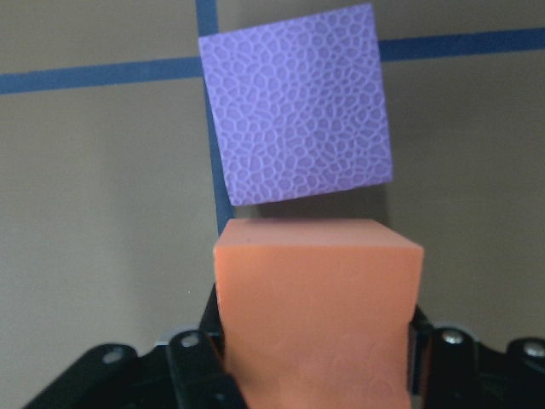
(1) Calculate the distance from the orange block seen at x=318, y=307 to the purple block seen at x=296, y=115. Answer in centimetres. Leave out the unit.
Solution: 6.0
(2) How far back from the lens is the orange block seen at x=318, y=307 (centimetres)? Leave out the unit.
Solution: 11.8
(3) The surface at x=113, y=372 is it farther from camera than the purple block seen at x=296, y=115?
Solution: No
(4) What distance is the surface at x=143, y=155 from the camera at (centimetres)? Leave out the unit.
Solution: 20.7
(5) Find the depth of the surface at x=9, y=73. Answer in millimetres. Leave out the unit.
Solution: 201
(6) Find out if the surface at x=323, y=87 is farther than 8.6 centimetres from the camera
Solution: Yes
